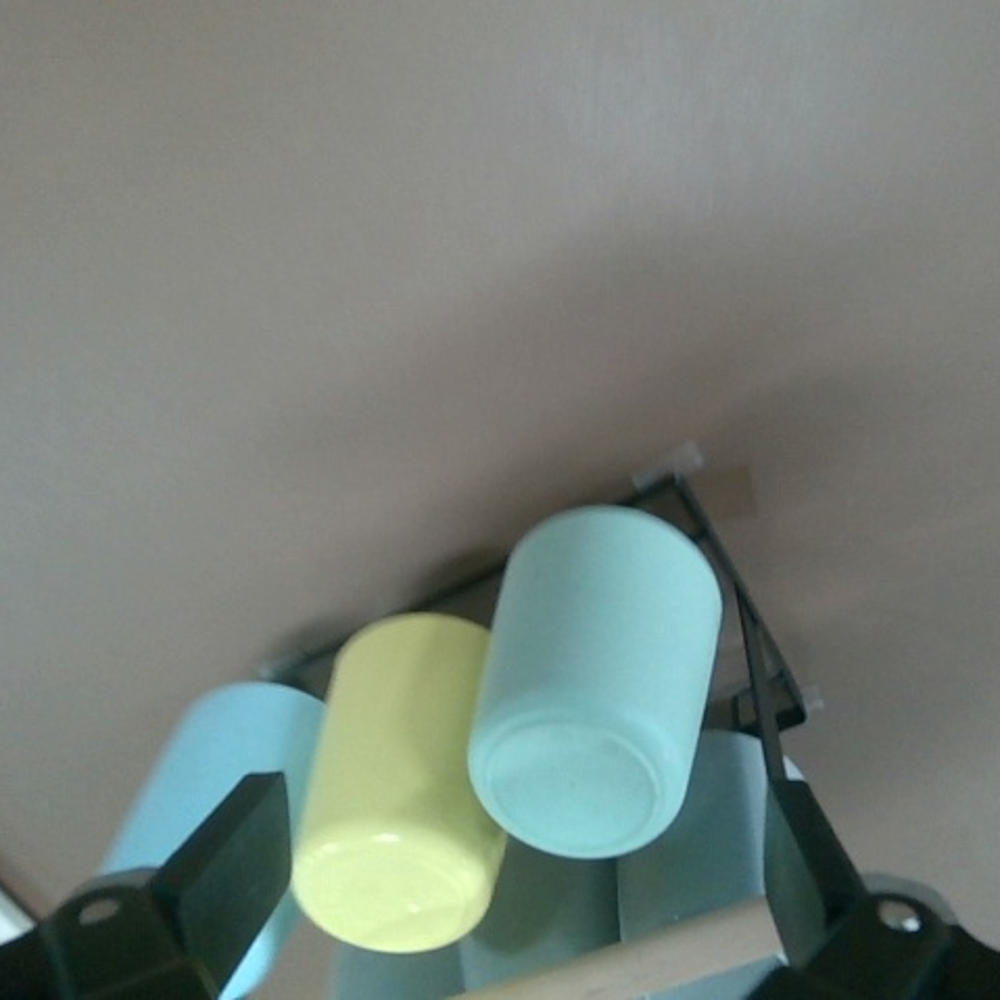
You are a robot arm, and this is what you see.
Give your best guess for how wide the mint green cup is. Round it. Answer: Something like 6 centimetres.
The mint green cup — how long is it? Round it. Answer: Best guess, 10 centimetres.
